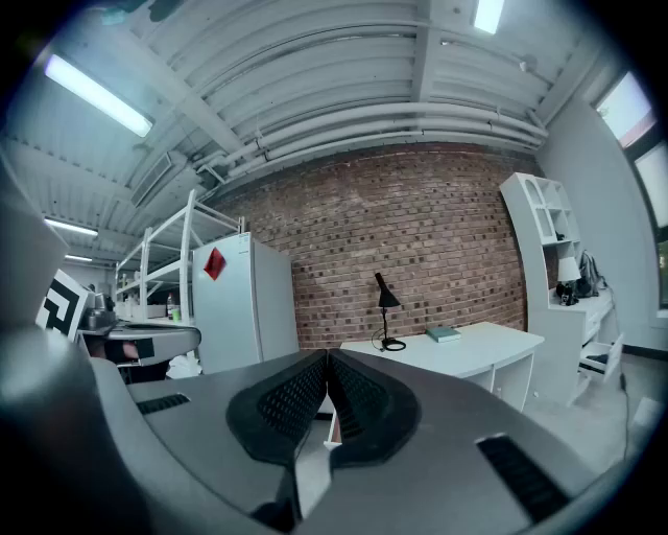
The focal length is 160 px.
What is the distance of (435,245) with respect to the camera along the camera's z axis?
1.122 meters

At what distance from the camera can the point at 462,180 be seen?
1115 mm

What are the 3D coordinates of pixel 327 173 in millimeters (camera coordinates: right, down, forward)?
(-54, -900, 1344)

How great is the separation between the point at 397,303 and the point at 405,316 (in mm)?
301

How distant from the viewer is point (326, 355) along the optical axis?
0.334 feet

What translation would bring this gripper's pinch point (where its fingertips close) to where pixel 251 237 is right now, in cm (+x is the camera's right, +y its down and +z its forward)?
(-41.6, -22.2, 65.0)

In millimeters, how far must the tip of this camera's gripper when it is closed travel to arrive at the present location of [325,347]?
1225

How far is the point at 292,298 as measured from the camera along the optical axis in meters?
1.198

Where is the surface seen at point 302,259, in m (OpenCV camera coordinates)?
(-0.257, -0.091, 1.303)

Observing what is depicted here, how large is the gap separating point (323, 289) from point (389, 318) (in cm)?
55.9

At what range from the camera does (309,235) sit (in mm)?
1311

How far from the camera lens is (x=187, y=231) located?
80.2 centimetres

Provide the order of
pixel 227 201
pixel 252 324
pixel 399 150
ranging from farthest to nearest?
pixel 227 201 → pixel 399 150 → pixel 252 324

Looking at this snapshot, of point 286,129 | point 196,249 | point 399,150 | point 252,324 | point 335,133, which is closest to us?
point 252,324

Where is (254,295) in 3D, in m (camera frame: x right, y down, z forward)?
(-0.392, 0.122, 0.737)

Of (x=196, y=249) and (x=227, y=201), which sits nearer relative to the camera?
(x=196, y=249)

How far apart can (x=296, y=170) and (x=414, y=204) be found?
115.2cm

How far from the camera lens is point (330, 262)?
125.7cm

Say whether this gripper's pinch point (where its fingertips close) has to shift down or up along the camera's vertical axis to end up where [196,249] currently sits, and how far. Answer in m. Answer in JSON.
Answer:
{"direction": "up", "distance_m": 0.188}

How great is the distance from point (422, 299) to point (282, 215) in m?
1.380

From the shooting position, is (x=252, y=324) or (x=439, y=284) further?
(x=439, y=284)

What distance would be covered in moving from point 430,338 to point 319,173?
1643 mm

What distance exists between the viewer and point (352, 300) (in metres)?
1.197

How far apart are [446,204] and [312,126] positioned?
4.155 feet

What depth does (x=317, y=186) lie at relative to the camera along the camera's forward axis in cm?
134.6

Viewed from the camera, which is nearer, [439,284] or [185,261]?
[185,261]

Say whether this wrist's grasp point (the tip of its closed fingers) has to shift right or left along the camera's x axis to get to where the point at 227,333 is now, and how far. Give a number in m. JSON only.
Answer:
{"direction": "left", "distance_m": 0.555}
